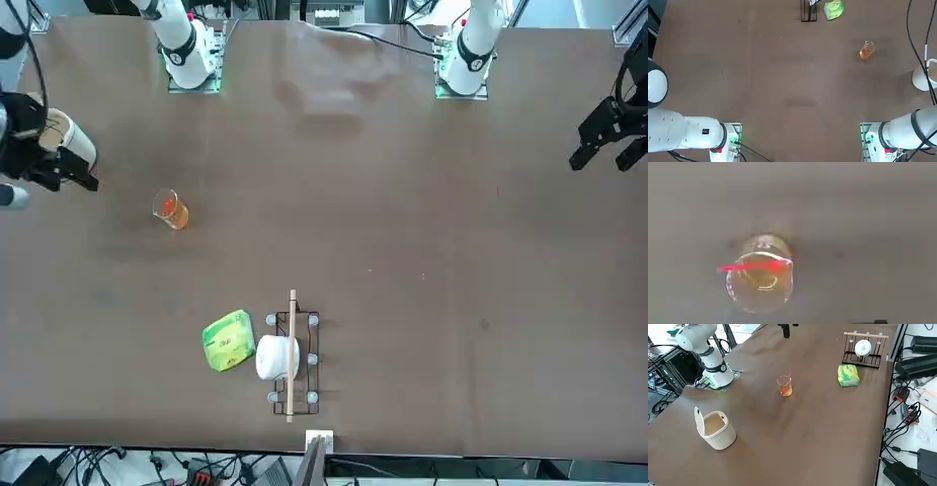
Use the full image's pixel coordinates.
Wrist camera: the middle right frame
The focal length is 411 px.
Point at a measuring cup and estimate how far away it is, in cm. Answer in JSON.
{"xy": [760, 276], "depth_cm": 52.7}
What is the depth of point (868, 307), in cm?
58.1
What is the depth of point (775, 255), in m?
0.477
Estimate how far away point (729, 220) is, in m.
0.566
